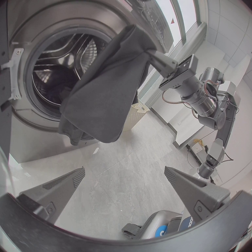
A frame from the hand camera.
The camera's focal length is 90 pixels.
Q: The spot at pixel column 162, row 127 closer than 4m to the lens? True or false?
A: true
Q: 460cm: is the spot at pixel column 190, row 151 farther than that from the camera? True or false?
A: false
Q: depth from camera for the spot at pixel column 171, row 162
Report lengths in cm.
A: 116.0cm
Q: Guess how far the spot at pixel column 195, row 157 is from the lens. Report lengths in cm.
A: 192.9cm
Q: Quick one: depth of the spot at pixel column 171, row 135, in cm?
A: 206.2cm
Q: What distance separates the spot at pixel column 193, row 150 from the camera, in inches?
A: 76.2in
